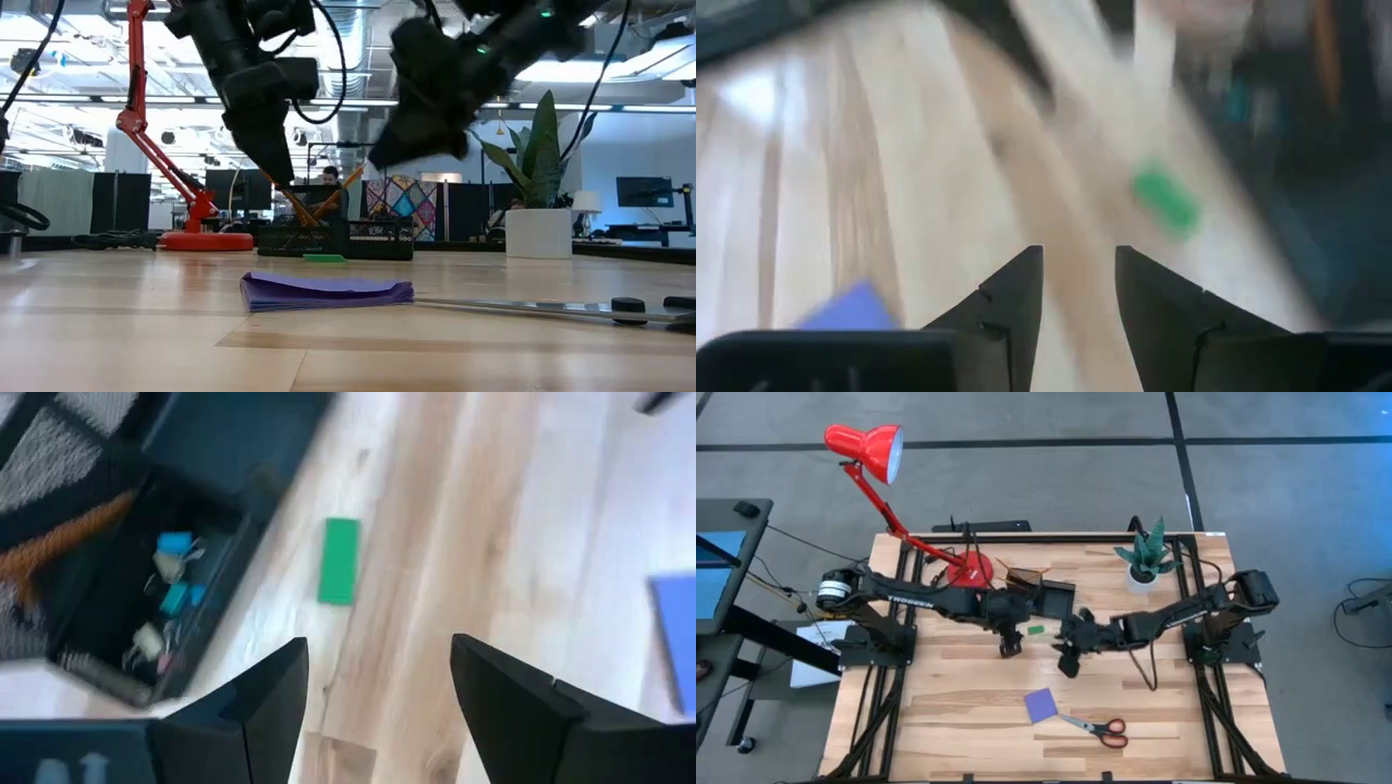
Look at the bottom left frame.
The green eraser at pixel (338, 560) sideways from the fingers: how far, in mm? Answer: Left 17 millimeters
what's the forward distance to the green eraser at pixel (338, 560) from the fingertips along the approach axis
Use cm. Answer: Approx. 9.3 centimeters
